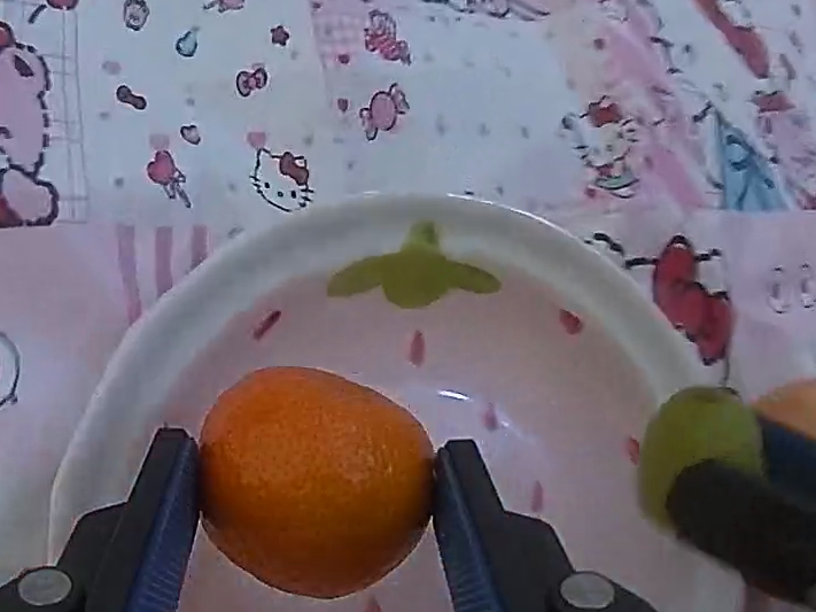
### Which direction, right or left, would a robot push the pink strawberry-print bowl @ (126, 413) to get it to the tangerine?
Right

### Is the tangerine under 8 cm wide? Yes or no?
Yes

